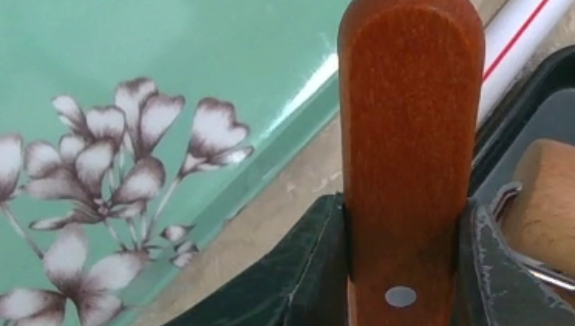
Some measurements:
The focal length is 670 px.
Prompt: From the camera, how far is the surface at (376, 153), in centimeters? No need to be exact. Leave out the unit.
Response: 12

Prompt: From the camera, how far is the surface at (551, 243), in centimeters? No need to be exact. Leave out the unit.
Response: 14

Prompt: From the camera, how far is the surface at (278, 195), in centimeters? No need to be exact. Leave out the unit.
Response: 29

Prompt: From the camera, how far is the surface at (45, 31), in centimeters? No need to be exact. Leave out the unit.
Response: 29

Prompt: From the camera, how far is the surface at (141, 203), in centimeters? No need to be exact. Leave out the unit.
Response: 28

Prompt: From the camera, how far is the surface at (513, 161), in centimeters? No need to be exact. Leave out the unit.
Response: 30

